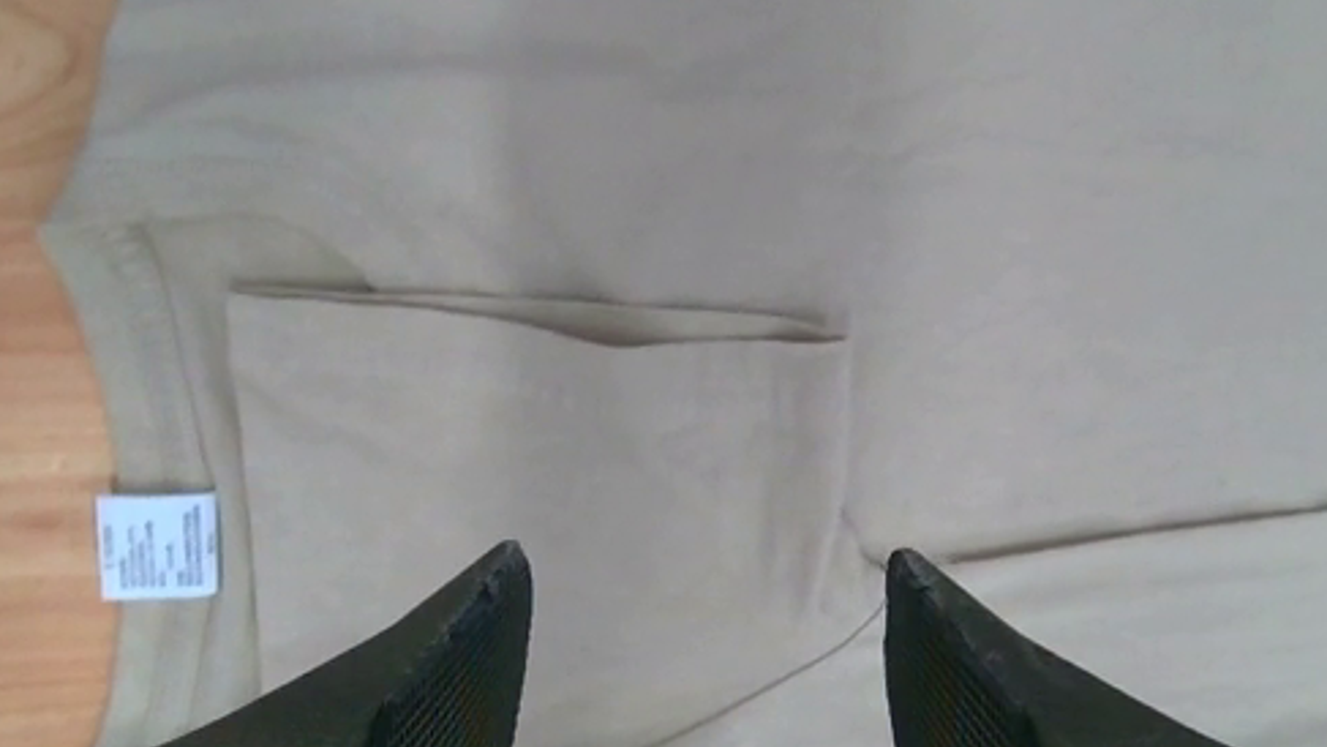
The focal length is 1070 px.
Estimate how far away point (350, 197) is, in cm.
29.2
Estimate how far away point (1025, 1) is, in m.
0.32
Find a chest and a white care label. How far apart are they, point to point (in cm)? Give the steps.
Chest: pixel (535, 453), depth: about 31.9 cm
White care label: pixel (159, 546), depth: about 29.9 cm
Gap in the image plane: about 10.7 cm
Depth gap = 31.9 - 29.9 = 2.0 cm
Distance = sqrt(gap in the image plane^2 + depth gap^2) = sqrt(10.7^2 + 2.0^2) = 10.9 cm
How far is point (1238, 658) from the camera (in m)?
0.39
